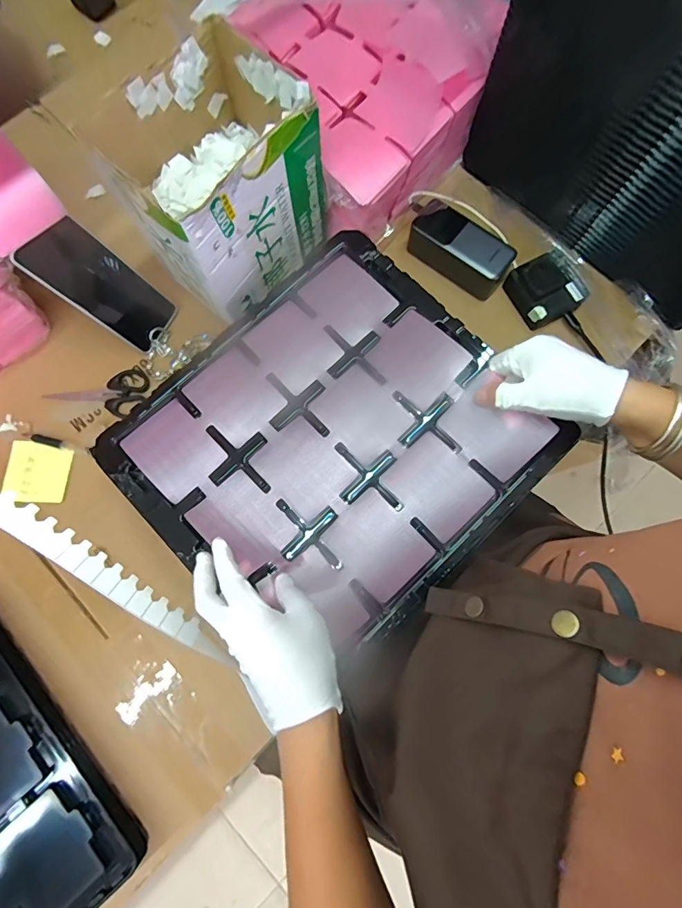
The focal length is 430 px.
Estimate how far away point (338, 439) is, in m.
0.412
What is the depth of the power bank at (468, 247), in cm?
55.5
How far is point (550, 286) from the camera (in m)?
0.527
